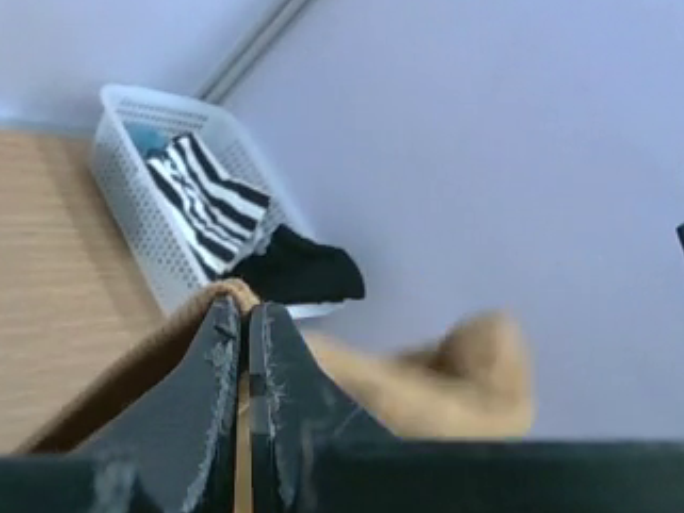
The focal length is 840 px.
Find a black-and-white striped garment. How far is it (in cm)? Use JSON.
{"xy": [216, 209], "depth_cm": 110.3}
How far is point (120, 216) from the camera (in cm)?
101.2
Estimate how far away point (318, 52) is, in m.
1.118
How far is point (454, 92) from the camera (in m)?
0.995
